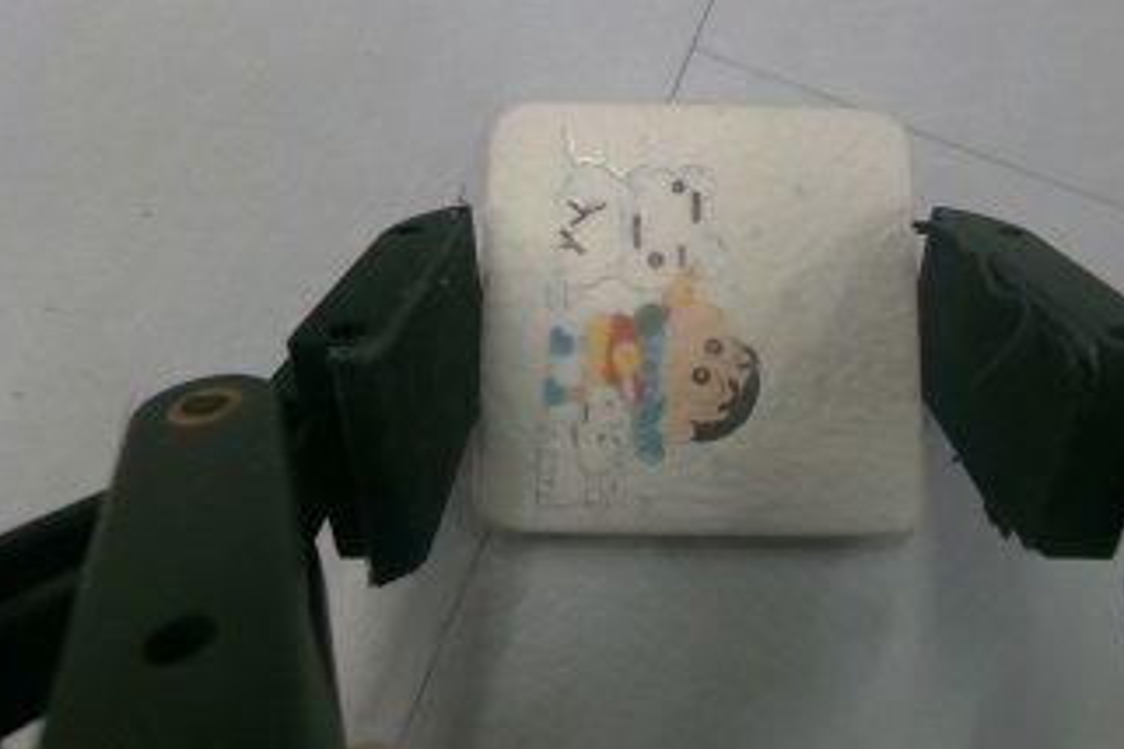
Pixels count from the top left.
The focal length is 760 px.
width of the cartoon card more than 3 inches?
nope
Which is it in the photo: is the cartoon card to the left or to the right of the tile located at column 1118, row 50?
left
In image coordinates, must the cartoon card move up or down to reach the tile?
up
